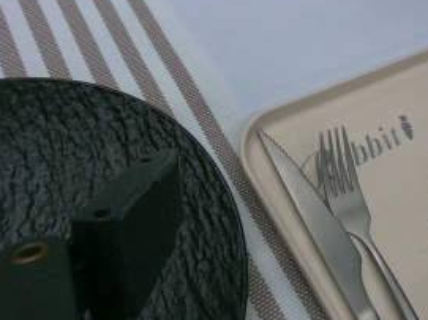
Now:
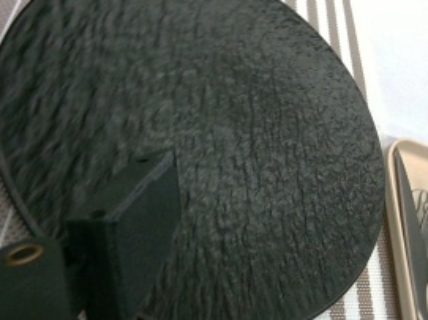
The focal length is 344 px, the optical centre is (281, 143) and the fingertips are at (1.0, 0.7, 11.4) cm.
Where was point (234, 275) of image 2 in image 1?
out of view
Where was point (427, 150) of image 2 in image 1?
[302, 102]
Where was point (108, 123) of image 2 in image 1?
out of view
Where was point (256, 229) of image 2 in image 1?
out of view
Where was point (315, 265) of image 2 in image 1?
out of view
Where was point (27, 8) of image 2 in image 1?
out of view
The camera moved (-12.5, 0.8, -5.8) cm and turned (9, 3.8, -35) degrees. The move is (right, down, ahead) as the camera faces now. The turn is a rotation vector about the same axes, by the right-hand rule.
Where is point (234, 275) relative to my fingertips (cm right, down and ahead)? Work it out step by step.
Same point in image 1: out of view, so can't triangulate
Depth by eye: about 15.5 cm
Right of the camera = (x - centre x) * depth / focal length = (234 - 281) * 15.5 / 344 = -2.1 cm
Down from the camera = (y - centre y) * depth / focal length = (275 - 143) * 15.5 / 344 = 5.9 cm
From the fingertips = (right, down, depth) - fingertips = (-2.1, 5.9, 15.5) - (1.0, 0.7, 11.4) = (-3.1, 5.2, 4.1) cm
If I closed now, would that point be between the fingertips? no
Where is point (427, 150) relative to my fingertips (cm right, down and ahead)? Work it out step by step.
Same point in image 1: (302, 102)
Lens distortion: small
Without the rotation = (302, 102) rotated by (-9, -3.8, 35) degrees = (284, 166)
Parallax in x = 284 - 427 = -143 px
Pixels from centre = 284 - 281 = 3 px
Depth = (focal length * move right - pixels from centre * move ahead) / parallax = (344 * (-12.5) - 3 * (-5.8)) / (-143) = (-4300 - (-17.4)) / (-143) = -4282.6 / (-143) = 29.9 cm
Right of the camera = (x - centre x) * depth / focal length = (427 - 281) * 29.9 / 344 = 12.7 cm
Down from the camera = (y - centre y) * depth / focal length = (150 - 143) * 29.9 / 344 = 0.6 cm
From the fingertips = (right, down, depth) - fingertips = (12.7, 0.6, 29.9) - (1.0, 0.7, 11.4) = (11.7, -0.1, 18.5) cm
If I closed now, would that point be between the fingertips? no
